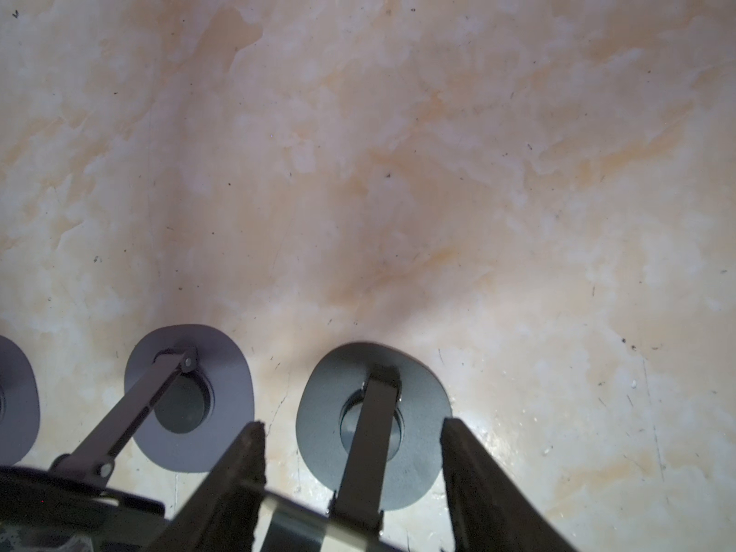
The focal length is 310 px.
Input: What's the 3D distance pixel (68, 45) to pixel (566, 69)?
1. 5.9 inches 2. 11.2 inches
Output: 2
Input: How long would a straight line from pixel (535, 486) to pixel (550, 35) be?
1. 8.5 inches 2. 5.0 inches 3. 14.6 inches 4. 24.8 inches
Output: 1
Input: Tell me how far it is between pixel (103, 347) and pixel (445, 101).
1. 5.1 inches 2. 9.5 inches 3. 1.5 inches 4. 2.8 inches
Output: 2
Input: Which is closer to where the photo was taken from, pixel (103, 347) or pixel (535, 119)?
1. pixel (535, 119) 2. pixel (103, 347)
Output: 1
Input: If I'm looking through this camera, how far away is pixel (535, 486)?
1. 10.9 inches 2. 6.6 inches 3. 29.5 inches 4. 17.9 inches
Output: 2
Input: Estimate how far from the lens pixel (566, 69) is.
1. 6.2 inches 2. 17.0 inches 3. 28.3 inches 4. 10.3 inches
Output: 1
